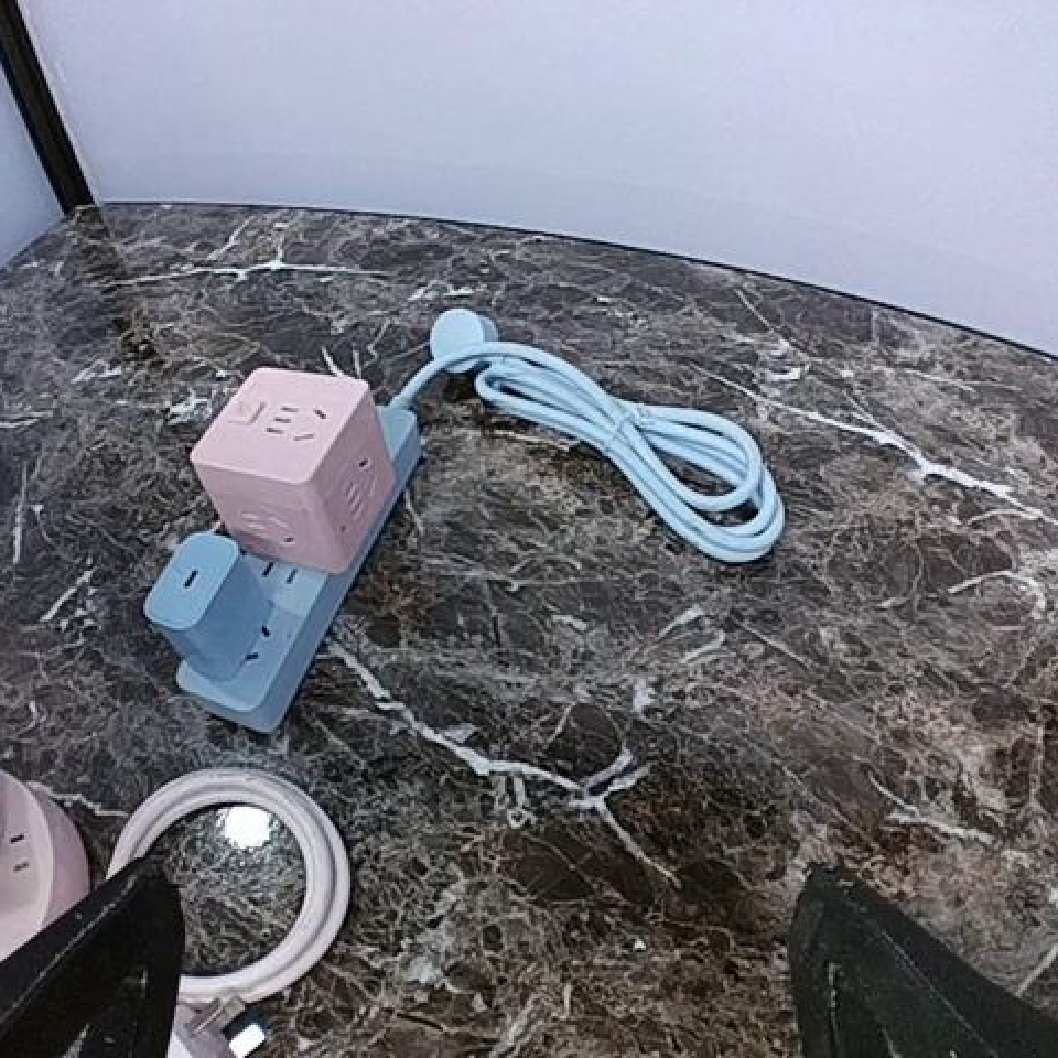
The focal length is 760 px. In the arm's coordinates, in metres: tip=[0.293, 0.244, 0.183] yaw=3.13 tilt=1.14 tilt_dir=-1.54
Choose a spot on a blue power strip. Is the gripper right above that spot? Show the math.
Blue power strip: pixel (206, 607)
Going straight down, the gripper lands at: (534, 1001)
Error right in the picture ≈ -0.113 m
Error up in the picture ≈ 0.126 m
Picture right, in the arm's axes = (cos(yaw), sin(yaw)) = (cos(3.13), sin(3.13)) = (-1.000, 0.012)
Picture up, in the arm's axes = (-sin(yaw), cos(yaw)) = (-0.012, -1.000)
Move = error right × picture right + error up × picture up = -0.113 × (-1.000, 0.012) + 0.126 × (-0.012, -1.000) = (0.111, -0.127) m
Goal = tip + move = (0.293, 0.244) + (0.111, -0.127) = (0.404, 0.117) m
Distance to move = √(0.111² + (-0.127)²) = 0.169 m
Lined up (within 0.02 m)? 0.169 ≥ 0.02, so no
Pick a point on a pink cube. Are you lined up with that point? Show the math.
Pink cube: pixel (294, 468)
Going straight down, the gripper lands at: (534, 1001)
Error right in the picture ≈ -0.081 m
Error up in the picture ≈ 0.174 m
Picture right, in the arm's axes = (cos(yaw), sin(yaw)) = (cos(3.13), sin(3.13)) = (-1.000, 0.012)
Picture up, in the arm's axes = (-sin(yaw), cos(yaw)) = (-0.012, -1.000)
Move = error right × picture right + error up × picture up = -0.081 × (-1.000, 0.012) + 0.174 × (-0.012, -1.000) = (0.079, -0.175) m
Goal = tip + move = (0.293, 0.244) + (0.079, -0.175) = (0.372, 0.069) m
Distance to move = √(0.079² + (-0.175)²) = 0.192 m
Lined up (within 0.02 m)? 0.192 ≥ 0.02, so no
